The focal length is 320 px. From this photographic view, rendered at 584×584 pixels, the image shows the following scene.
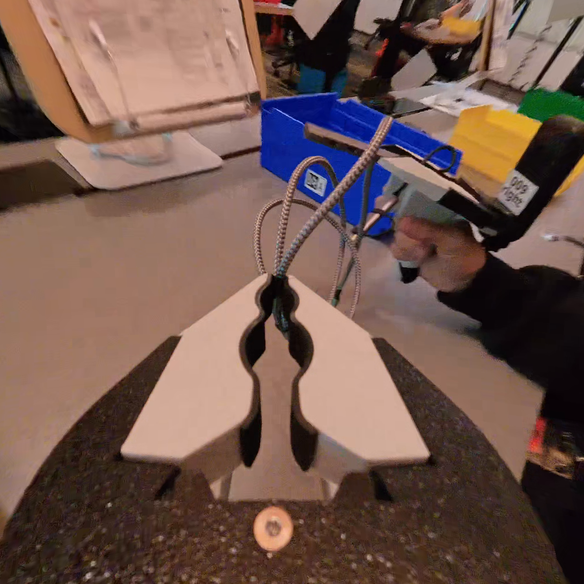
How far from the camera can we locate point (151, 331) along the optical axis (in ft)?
0.981

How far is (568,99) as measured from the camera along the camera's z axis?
1.260 meters

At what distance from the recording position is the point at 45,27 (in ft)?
1.009

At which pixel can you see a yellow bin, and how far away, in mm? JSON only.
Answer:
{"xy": [486, 138], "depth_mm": 804}

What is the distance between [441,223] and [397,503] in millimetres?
318

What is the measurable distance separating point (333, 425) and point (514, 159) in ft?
3.031

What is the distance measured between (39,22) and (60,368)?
324 mm

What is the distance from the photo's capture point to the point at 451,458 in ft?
0.209

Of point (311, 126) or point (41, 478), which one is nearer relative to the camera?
point (41, 478)

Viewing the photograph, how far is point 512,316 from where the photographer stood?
36.0cm

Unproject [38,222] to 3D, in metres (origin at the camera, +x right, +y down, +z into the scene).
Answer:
(-0.306, -0.082, 0.372)

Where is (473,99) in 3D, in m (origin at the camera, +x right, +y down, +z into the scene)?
(0.776, -0.818, 1.468)

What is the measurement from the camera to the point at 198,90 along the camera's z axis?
434mm

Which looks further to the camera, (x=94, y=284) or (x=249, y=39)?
(x=249, y=39)

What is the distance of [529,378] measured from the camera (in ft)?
1.203

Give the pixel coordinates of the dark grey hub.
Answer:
(348, 138)

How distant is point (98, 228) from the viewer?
1.270 ft

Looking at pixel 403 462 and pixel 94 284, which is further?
pixel 94 284

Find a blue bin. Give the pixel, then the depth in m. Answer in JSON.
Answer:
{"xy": [290, 138], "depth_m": 0.526}

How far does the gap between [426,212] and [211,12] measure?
397 mm
